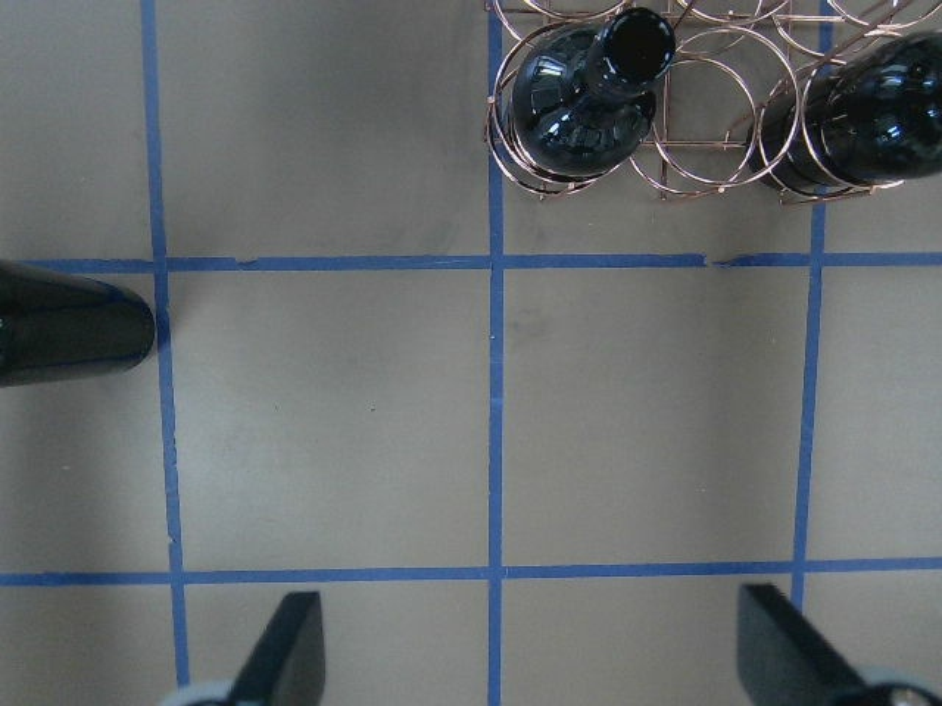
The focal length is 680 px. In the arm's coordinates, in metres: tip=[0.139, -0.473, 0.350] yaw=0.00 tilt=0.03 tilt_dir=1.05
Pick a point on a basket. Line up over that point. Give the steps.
Basket: pixel (708, 141)
Going straight down, the gripper lands at: (485, 398)
Offset right in the picture ≈ 0.163 m
Offset up in the picture ≈ 0.186 m
Picture right, in the arm's axes = (cos(yaw), sin(yaw)) = (cos(0.00), sin(0.00)) = (1.000, 0.000)
Picture up, in the arm's axes = (-sin(yaw), cos(yaw)) = (0.000, 1.000)
Move = offset right * picture right + offset up * picture up = 0.163 * (1.000, 0.000) + 0.186 * (0.000, 1.000) = (0.163, 0.186) m
Goal = tip + move = (0.139, -0.473) + (0.163, 0.186) = (0.302, -0.287) m
Length of the move = sqrt(0.163^2 + 0.186^2) = 0.247 m
Lined up before moving (within 0.02 m)? 0.247 >= 0.02, so no
